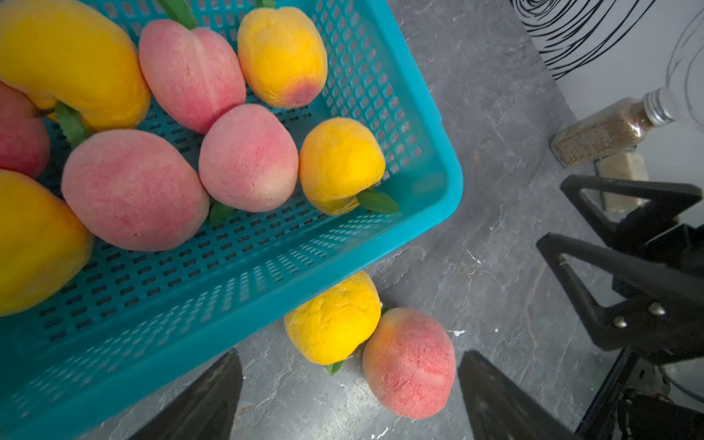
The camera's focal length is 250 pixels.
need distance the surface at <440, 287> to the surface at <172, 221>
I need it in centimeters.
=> Around 26.4 cm, point to point.
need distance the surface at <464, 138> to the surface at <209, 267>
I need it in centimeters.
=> Around 33.9 cm, point to point.
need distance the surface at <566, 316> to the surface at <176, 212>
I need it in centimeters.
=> Around 46.6 cm, point to point.
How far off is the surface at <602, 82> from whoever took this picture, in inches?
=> I'd say 16.9 in.
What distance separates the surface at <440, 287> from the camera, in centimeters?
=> 28.5 cm.
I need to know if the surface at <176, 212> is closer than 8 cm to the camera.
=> No.
